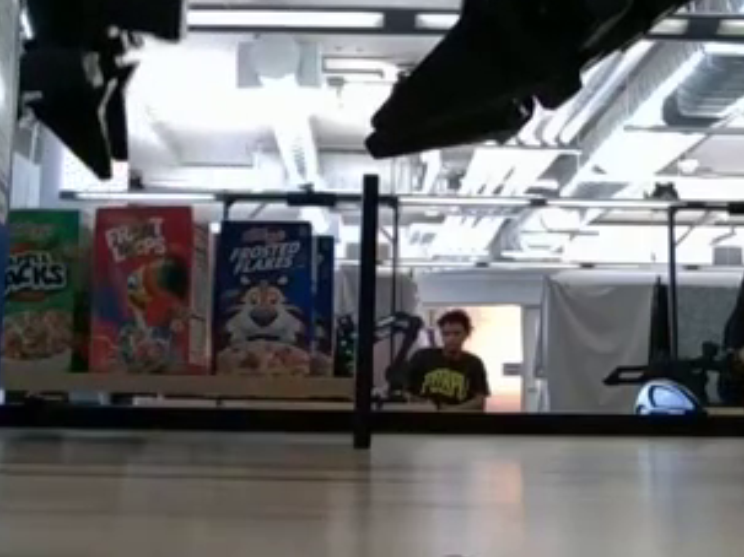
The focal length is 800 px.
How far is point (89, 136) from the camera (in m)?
0.555
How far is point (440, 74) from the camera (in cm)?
34.7
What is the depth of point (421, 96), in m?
0.350
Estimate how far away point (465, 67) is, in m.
0.348
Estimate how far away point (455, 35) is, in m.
0.343
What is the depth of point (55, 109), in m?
0.541
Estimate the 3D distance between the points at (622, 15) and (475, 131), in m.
0.121
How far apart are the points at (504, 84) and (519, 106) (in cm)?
10.8
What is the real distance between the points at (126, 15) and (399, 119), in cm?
27.6
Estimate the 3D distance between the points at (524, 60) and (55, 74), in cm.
29.5
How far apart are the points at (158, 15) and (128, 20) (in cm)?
2.0
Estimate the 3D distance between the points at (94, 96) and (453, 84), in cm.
28.0
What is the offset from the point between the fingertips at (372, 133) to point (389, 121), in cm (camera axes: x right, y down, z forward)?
0.7, 0.0, -2.5
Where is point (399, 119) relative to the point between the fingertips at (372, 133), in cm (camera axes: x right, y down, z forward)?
1.2, -0.1, -2.6
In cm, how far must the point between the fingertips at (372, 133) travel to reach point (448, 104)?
4.5
